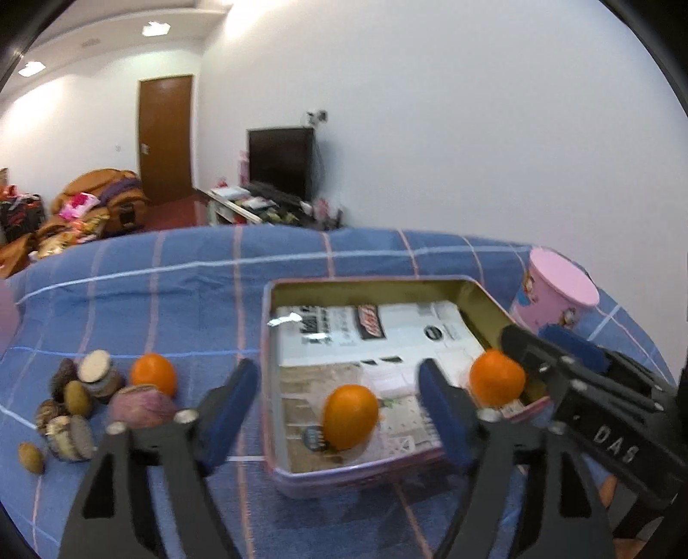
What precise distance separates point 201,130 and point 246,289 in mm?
3939

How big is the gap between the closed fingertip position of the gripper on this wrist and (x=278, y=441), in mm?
66

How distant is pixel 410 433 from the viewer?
15.4cm

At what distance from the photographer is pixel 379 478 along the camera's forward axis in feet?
0.35

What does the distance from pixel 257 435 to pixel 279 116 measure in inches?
80.32

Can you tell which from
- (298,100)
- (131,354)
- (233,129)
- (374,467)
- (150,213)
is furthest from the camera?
(150,213)

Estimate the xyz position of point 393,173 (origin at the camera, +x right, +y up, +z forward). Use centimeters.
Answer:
(27.2, 57.3, 113.3)

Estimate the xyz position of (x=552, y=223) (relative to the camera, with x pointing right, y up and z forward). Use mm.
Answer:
(773, 253, 677)

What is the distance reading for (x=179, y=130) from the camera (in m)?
2.92

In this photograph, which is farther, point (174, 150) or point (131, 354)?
point (174, 150)

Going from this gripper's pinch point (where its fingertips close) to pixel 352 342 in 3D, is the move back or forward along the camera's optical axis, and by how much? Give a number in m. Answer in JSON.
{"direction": "forward", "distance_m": 0.090}

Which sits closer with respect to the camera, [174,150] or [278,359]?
[278,359]

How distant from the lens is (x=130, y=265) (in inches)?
8.41

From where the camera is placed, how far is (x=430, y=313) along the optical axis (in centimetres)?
25.6

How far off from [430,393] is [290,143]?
5.252ft

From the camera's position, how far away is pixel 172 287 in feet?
0.71

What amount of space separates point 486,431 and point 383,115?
1.34 meters

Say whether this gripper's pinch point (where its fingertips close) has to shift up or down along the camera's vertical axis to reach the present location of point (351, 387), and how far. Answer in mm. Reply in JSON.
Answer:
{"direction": "down", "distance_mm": 21}

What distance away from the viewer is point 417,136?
96.9cm

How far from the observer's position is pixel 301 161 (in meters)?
1.35

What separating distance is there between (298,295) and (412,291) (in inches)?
4.19

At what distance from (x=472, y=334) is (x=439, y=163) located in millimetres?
969

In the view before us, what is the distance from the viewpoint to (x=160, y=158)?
114.40 inches

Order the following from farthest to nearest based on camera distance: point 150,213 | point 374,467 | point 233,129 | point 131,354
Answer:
point 150,213, point 233,129, point 131,354, point 374,467

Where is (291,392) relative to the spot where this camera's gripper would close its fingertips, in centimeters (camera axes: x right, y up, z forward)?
(-3.1, -3.5, 4.4)

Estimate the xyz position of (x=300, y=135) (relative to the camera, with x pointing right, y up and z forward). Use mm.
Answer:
(-200, 886, 1273)

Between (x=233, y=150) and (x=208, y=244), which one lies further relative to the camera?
(x=233, y=150)
